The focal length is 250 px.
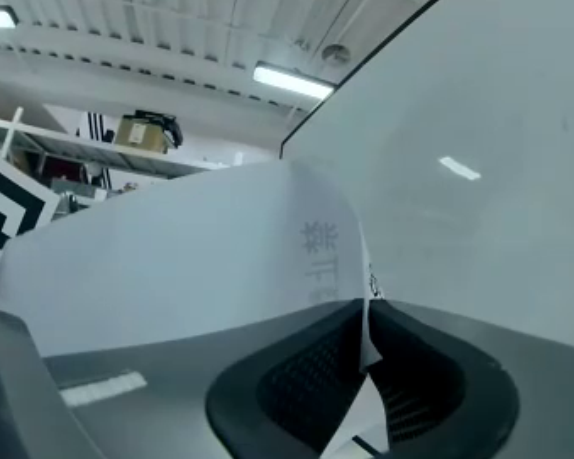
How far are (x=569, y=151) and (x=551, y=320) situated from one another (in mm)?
172

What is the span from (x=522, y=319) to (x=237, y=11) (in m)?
2.204

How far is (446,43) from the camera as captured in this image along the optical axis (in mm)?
292

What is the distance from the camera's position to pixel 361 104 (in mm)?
528

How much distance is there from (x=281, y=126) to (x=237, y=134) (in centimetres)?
50.9

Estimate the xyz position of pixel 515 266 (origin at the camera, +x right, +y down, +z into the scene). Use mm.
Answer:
(230, 52, 200)

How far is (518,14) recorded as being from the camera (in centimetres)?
16.5

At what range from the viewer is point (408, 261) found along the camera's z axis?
356mm

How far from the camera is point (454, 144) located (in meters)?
0.283

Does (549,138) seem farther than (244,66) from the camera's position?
No

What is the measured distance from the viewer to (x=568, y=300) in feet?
0.479

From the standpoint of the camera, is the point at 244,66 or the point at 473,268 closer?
the point at 473,268

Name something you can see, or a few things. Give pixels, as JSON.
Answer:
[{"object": "sheet", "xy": [188, 241]}]

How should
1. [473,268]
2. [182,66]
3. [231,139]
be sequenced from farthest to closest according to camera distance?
[231,139], [182,66], [473,268]

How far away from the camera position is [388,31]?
1.416 meters

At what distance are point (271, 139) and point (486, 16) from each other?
9.154ft

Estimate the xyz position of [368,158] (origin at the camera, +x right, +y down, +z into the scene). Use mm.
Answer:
(160, -142, 482)

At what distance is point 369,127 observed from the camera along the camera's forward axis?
1.591ft
